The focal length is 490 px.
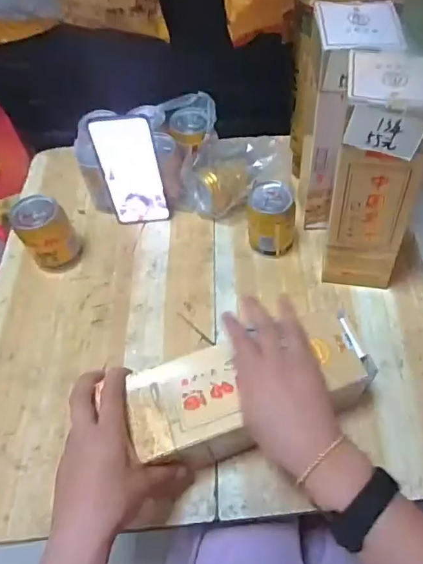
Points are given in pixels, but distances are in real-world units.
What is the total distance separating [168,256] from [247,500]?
0.34 metres

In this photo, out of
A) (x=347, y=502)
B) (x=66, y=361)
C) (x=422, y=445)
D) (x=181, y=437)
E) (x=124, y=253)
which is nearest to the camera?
(x=347, y=502)

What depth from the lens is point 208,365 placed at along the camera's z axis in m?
0.51

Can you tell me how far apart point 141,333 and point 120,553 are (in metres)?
0.55

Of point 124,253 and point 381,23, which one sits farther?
point 124,253

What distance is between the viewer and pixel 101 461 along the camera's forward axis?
435 mm

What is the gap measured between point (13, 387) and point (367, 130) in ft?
1.62

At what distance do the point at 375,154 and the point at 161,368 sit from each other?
30.6cm

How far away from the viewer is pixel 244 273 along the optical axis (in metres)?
0.67

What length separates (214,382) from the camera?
0.50m

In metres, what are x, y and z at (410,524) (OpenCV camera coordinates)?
(0.164, 0.199, 0.380)

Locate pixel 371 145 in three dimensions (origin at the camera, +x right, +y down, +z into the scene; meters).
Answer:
(0.157, -0.133, 0.458)

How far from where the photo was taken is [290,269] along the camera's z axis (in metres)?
0.67

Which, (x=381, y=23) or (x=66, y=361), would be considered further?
(x=66, y=361)

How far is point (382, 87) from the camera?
43.9cm

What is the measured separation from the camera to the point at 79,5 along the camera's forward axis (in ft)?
2.19

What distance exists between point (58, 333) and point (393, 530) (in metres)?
0.46

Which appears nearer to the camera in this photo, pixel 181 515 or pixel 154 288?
pixel 181 515

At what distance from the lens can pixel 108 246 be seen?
73.8 cm

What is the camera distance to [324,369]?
0.49 metres

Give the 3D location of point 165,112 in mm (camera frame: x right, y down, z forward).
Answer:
(-62, -248, 736)

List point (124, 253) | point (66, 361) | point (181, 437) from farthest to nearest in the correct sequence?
1. point (124, 253)
2. point (66, 361)
3. point (181, 437)

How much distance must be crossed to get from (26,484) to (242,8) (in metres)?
0.64
